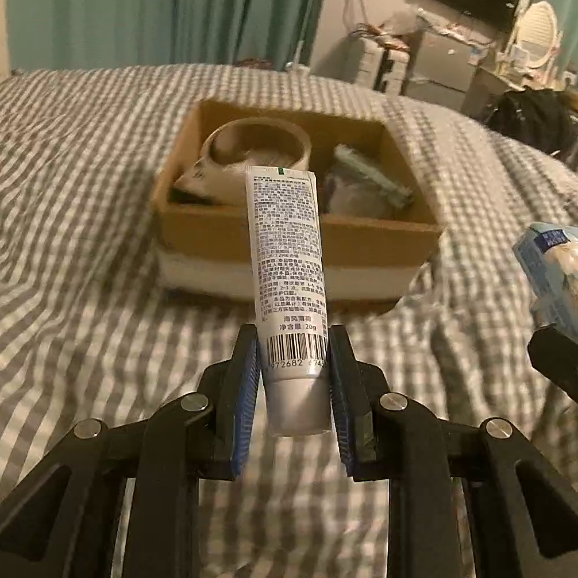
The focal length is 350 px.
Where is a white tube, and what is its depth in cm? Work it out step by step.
Location: (290, 300)
Endpoints: (254, 302), (324, 297)
Apparent size = sqrt((324 - 254)^2 + (302 - 297)^2) = 70 px
Actual size ≈ 2.3 cm
Depth = focal length * actual size / apparent size = 350 * 2.3 / 70 = 11.5 cm
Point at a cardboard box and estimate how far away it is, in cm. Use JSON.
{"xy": [373, 258], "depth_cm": 26.7}
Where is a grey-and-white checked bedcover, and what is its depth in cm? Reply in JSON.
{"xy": [9, 310], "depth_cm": 21.8}
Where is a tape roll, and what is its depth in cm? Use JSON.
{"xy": [261, 142], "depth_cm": 28.4}
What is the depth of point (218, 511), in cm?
17.4
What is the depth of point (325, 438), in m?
0.217
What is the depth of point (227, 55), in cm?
212.2
